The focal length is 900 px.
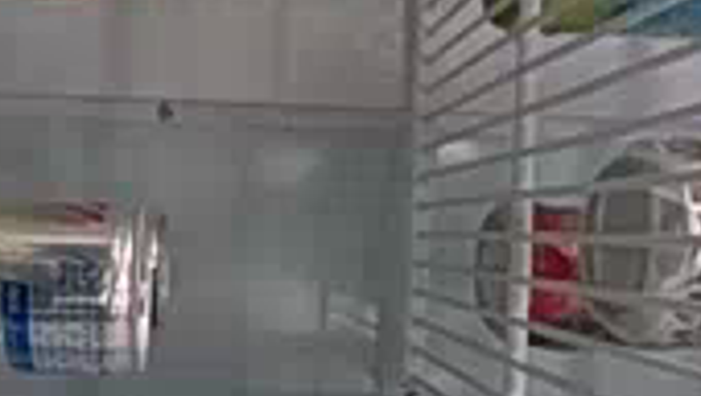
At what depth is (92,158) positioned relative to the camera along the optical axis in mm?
526

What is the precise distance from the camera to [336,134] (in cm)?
54.9

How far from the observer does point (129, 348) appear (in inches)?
9.86

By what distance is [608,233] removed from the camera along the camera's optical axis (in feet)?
1.014

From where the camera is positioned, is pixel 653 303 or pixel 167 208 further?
pixel 167 208

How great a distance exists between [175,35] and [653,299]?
35.2 cm

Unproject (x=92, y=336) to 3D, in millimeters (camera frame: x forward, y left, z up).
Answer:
(245, 73, -39)

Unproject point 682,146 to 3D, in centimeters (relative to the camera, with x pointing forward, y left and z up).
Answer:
(29.1, -9.7, 1.5)

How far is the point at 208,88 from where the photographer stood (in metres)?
0.536

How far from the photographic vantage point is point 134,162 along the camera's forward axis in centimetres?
53.0

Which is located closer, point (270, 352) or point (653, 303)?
point (653, 303)

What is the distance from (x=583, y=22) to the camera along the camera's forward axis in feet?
1.373

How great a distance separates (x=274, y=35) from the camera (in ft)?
1.784

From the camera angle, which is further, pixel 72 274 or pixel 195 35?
pixel 195 35

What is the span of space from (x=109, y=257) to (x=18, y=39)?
12.61 inches

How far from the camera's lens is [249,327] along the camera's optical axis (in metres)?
0.538

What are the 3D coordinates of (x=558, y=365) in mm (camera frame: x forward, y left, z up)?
(588, -127, -106)

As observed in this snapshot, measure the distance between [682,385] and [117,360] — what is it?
17.65 inches

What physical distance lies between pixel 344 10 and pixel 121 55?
13.6 cm

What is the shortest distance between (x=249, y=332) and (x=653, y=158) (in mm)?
304
